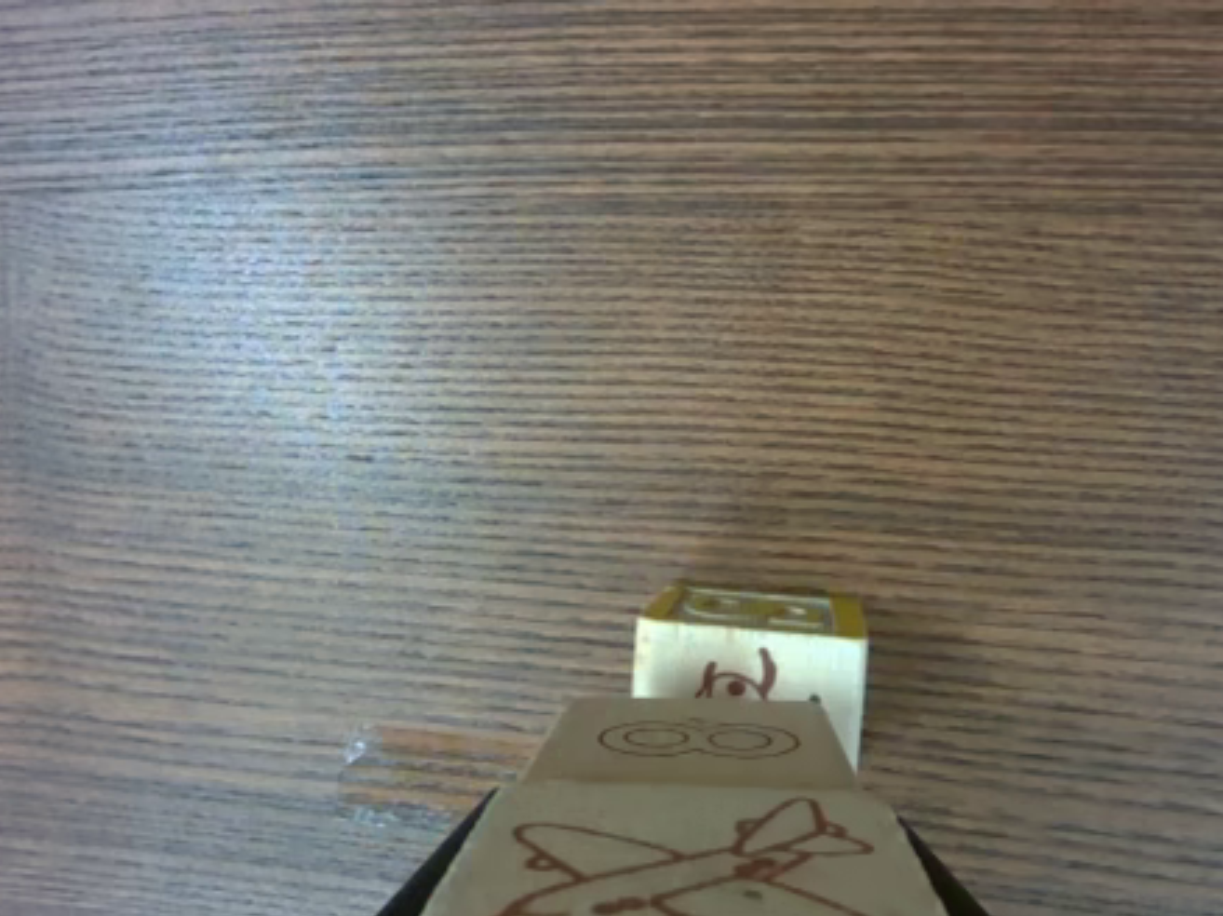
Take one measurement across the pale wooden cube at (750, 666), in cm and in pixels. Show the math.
Real span ≈ 2.9 cm
Opposite edges: (637, 652), (864, 681)
Apparent span = √((864 - 637)² + (681 - 652)²) = 229 px
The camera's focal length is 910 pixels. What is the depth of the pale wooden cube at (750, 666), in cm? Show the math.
Distance from the camera = focal length × real span / apparent span = 910 × 2.9 / 229 = 11.5 cm
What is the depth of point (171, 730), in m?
0.161
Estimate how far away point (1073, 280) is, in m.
0.137
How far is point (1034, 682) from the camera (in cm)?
14.1
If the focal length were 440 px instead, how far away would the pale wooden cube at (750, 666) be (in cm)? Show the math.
Distance from the camera = focal length × real span / apparent span = 440 × 2.9 / 229 = 5.6 cm
